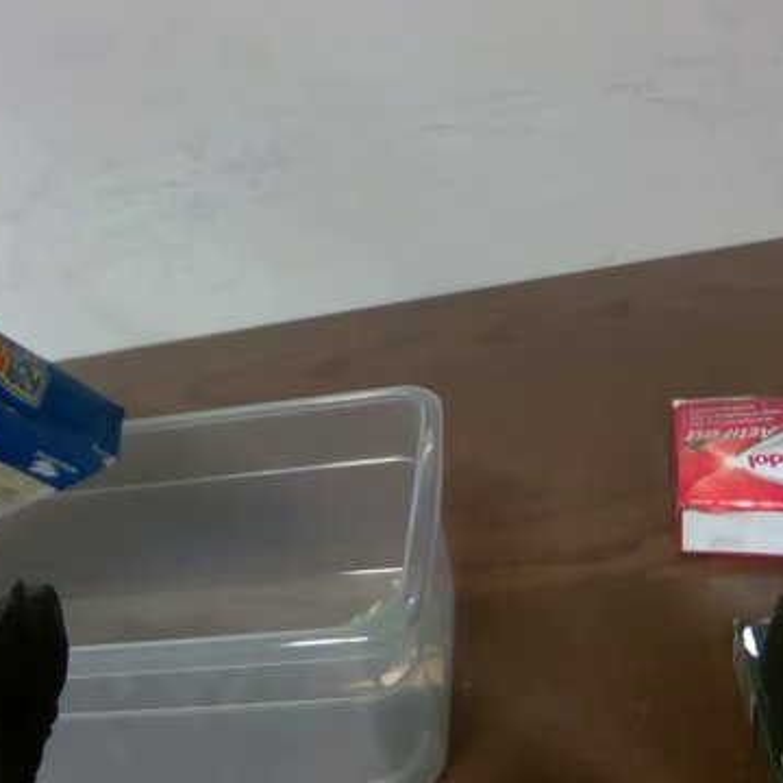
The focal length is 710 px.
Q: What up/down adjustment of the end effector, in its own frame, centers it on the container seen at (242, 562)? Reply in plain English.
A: For the arm to point straight at the container seen at (242, 562), its up/down shift in the tool frame is 14.9 cm down.
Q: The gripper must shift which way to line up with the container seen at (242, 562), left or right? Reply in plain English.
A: Going by the photo, left.
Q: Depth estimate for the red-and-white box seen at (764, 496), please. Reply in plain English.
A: It's roughly 29.4 cm from the lens.
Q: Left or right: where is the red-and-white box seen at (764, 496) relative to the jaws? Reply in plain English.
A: Right.
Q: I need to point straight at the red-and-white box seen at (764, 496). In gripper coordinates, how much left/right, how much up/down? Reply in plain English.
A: Move the gripper 14.6 cm right and 9.2 cm down.
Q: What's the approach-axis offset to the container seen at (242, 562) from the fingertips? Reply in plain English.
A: Approximately 20.6 cm.
